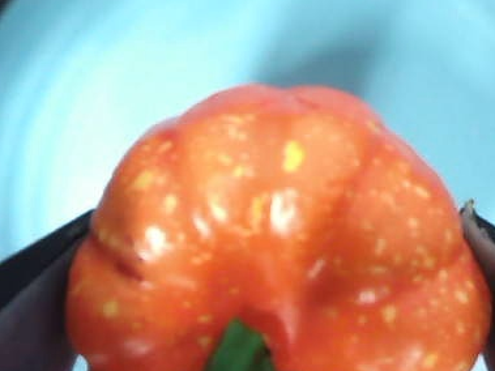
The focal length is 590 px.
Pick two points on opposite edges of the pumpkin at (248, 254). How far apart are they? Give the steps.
True size: about 6.7 cm
Edges: (76, 254), (472, 256)
Size in pixels = sqrt((472 - 76)^2 + (256 - 254)^2) = 396 px
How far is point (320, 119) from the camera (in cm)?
9.7
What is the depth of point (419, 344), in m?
0.086
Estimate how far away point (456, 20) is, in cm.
17.7
